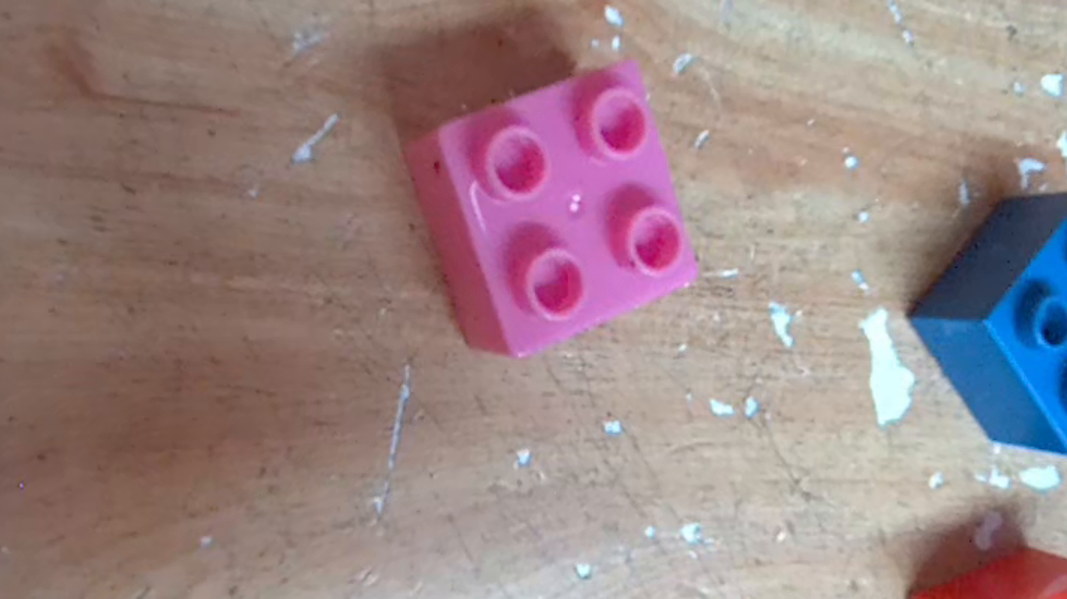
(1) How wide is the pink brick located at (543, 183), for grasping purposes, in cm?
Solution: It's about 3.5cm across.
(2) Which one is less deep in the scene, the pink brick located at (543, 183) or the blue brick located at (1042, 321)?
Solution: Should be the pink brick.
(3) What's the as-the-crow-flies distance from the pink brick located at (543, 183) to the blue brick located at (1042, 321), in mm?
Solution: My estimate is 93mm.
